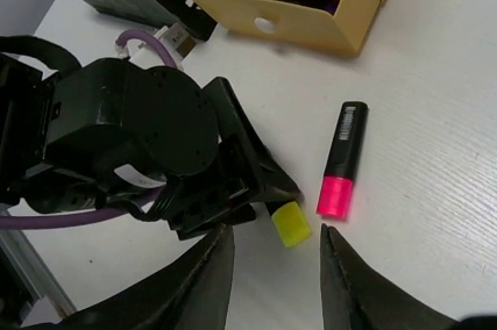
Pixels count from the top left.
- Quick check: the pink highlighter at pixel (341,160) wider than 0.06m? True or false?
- False.
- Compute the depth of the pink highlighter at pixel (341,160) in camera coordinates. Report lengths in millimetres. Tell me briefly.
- Along the camera's viewing axis, the pink highlighter at pixel (341,160) is 390mm out.
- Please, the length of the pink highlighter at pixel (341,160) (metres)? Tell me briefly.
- The actual length of the pink highlighter at pixel (341,160) is close to 0.107m.
